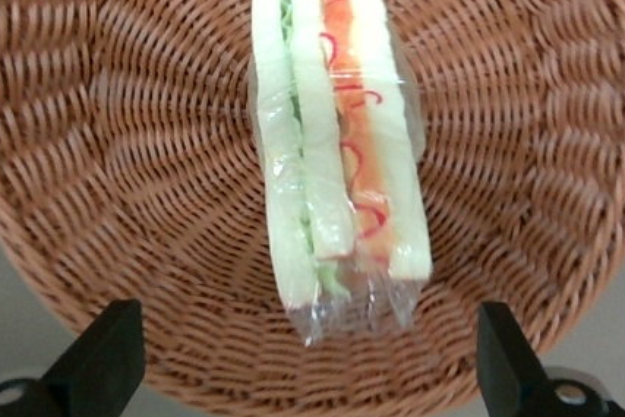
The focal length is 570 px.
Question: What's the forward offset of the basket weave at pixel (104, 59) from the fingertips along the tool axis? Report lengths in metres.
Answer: 0.127

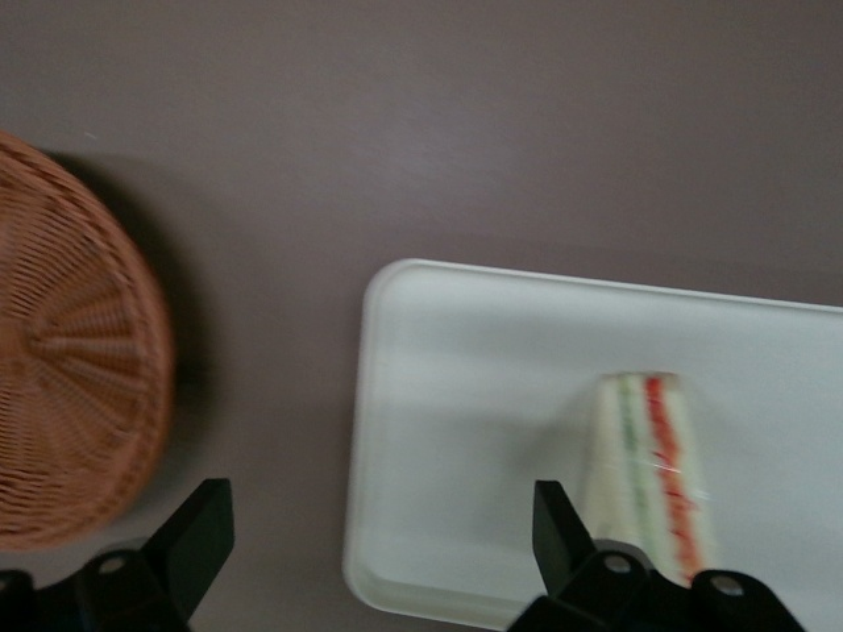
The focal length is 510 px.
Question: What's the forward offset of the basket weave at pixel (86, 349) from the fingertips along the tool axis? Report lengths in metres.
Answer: 0.212

